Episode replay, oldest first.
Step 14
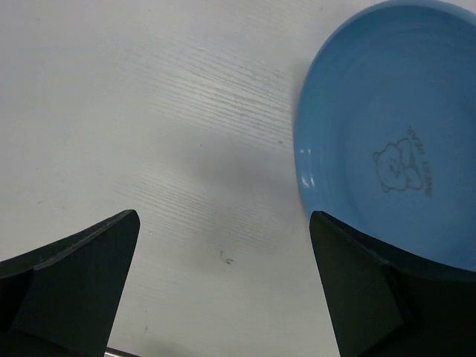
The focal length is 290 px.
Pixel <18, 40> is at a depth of 25.9 centimetres.
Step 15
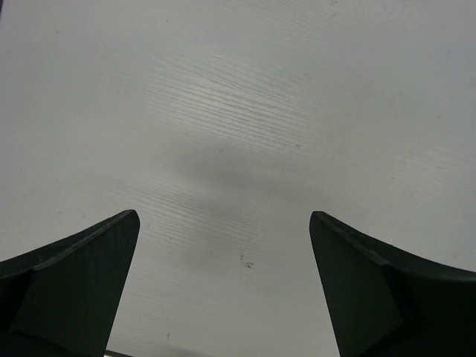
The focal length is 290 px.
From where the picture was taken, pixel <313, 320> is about 30.8 centimetres away.
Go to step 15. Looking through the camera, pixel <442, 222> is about 29.4 centimetres away.
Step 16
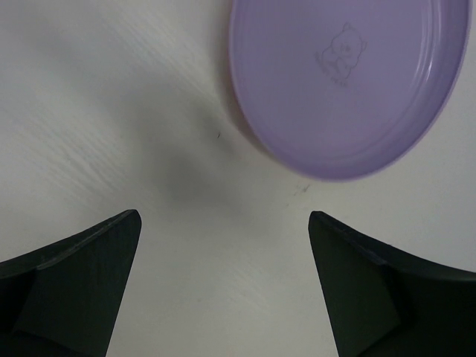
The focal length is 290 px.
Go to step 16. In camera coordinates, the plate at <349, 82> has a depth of 23.7 centimetres.
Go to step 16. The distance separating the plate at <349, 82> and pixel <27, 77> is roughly 23.6 centimetres.
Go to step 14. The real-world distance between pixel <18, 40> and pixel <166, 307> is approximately 29.0 centimetres.
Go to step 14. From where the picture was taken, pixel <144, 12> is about 25.5 centimetres away.
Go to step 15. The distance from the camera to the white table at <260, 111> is 27.3 centimetres.
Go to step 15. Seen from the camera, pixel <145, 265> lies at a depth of 29.5 centimetres.
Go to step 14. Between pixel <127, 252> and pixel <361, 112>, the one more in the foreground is pixel <127, 252>.
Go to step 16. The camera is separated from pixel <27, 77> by 18.9 centimetres.
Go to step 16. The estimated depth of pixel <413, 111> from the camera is 25.4 centimetres.
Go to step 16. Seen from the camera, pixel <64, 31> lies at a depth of 18.7 centimetres.
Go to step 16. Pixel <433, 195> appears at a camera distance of 30.7 centimetres.
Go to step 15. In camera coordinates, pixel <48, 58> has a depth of 26.2 centimetres.
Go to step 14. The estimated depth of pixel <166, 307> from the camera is 30.4 centimetres.
